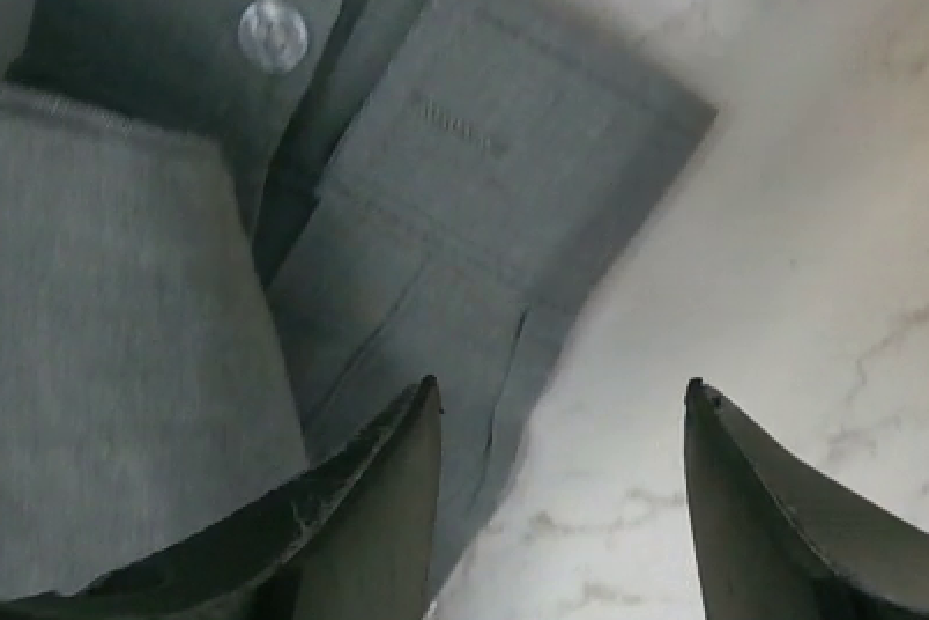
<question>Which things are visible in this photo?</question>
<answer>A grey-green garment with a clear button, a pale marbled surface and two dark gripper fingers are visible.</answer>
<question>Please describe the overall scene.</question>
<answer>A grey-green garment lies on a pale, veined surface, with its stitched cuff extending towards the upper part of the view. A round, clear button is visible near the top left. Two dark, pointed gripper fingers reach in from the bottom, spread apart from each other.</answer>
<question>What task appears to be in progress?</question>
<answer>The gripper appears to be handling a garment, possibly in order to fold or arrange it.</answer>
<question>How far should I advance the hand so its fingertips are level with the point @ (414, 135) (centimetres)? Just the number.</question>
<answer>4.4</answer>
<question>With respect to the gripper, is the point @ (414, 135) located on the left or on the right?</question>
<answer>left</answer>
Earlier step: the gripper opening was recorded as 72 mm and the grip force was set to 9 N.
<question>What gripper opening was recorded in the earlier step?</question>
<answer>72 mm</answer>
